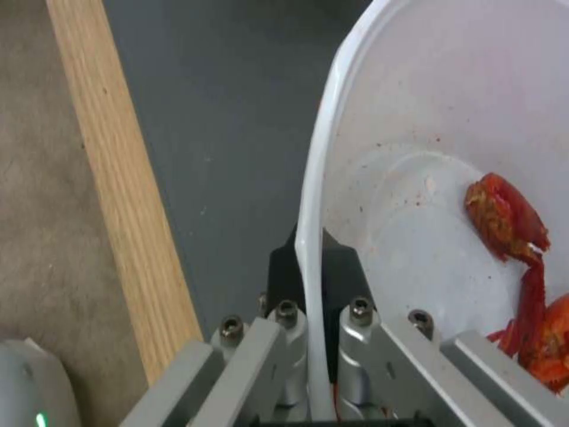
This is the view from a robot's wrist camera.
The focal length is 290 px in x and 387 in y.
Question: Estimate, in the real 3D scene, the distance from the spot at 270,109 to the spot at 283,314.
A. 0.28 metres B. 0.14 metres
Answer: B

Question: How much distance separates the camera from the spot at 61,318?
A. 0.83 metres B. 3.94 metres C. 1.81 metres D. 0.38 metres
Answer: A

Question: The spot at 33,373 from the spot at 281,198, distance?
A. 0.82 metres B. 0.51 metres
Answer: A

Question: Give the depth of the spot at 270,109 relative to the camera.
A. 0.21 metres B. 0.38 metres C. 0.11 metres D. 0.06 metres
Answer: A

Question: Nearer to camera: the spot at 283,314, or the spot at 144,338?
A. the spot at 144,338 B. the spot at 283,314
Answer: B

